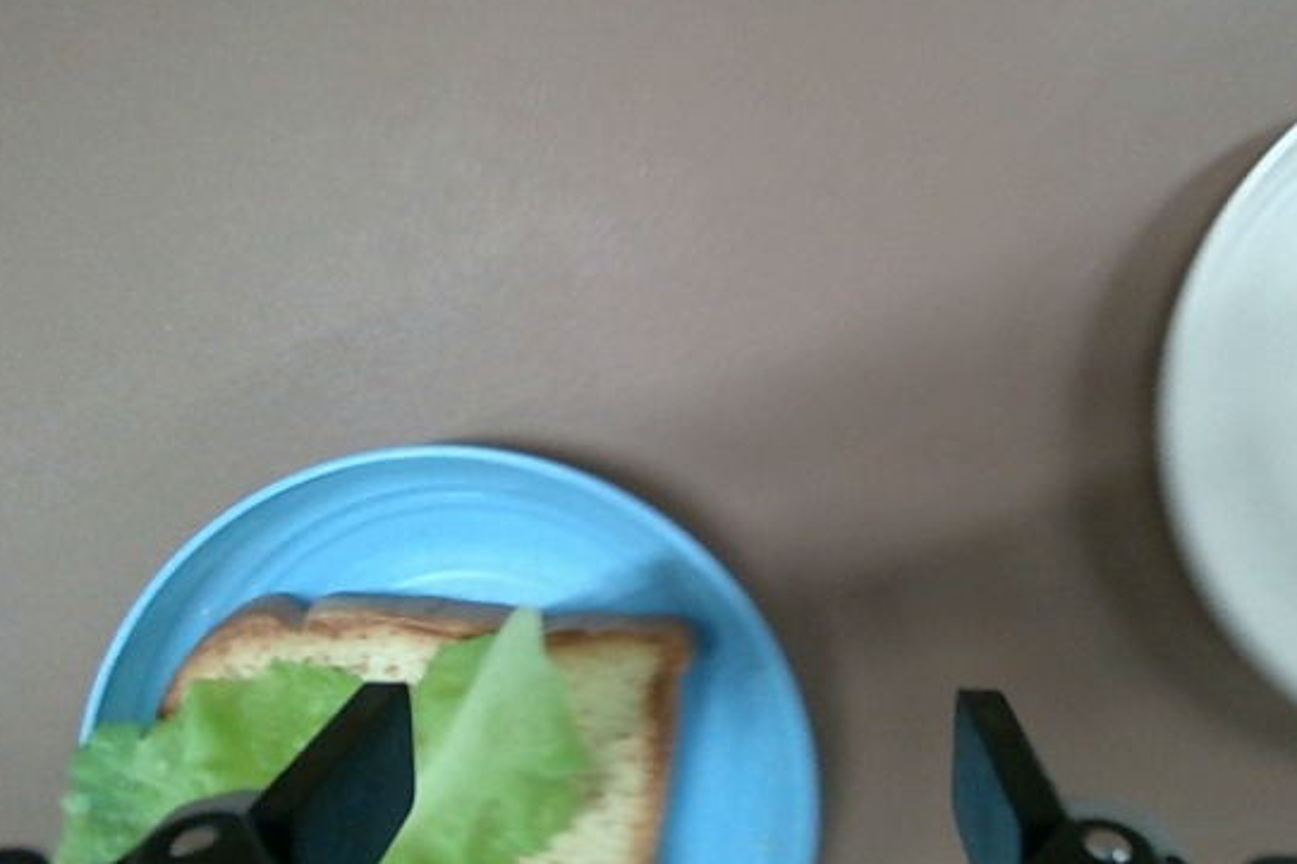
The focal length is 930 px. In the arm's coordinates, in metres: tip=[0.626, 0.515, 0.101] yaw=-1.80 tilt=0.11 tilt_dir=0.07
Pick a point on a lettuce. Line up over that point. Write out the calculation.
Lettuce: at (436, 762)
Spot straight below the gripper: (722, 590)
Offset right in the picture ≈ -0.067 m
Offset up in the picture ≈ -0.033 m
Picture right, in the arm's axes = (cos(yaw), sin(yaw)) = (cos(-1.80), sin(-1.80)) = (-0.227, -0.974)
Picture up, in the arm's axes = (-sin(yaw), cos(yaw)) = (0.974, -0.227)
Move = offset right · picture right + offset up · picture up = -0.067 · (-0.227, -0.974) + (-0.033) · (0.974, -0.227) = (-0.017, 0.073) m
Goal = tip + move = (0.626, 0.515) + (-0.017, 0.073) = (0.609, 0.588) m
Distance to move = √((-0.017)² + 0.073²) = 0.075 m
Lined up before moving (within 0.02 m)? 0.075 ≥ 0.02, so no
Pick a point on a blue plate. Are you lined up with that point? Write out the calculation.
Blue plate: at (723, 683)
Spot straight below the gripper: (722, 590)
Offset right in the picture ≈ 0.000 m
Offset up in the picture ≈ -0.027 m
Picture right, in the arm's axes = (cos(yaw), sin(yaw)) = (cos(-1.80), sin(-1.80)) = (-0.227, -0.974)
Picture up, in the arm's axes = (-sin(yaw), cos(yaw)) = (0.974, -0.227)
Move = offset right · picture right + offset up · picture up = 0.000 · (-0.227, -0.974) + (-0.027) · (0.974, -0.227) = (-0.026, 0.006) m
Goal = tip + move = (0.626, 0.515) + (-0.026, 0.006) = (0.600, 0.521) m
Distance to move = √((-0.026)² + 0.006²) = 0.027 m
Lined up (within 0.02 m)? 0.027 ≥ 0.02, so no
